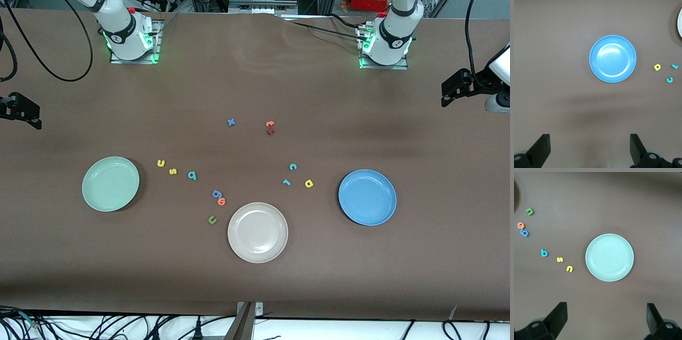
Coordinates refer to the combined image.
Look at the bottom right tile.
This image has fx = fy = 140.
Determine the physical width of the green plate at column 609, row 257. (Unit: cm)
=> 19.9 centimetres
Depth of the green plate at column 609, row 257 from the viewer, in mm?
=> 577 millimetres
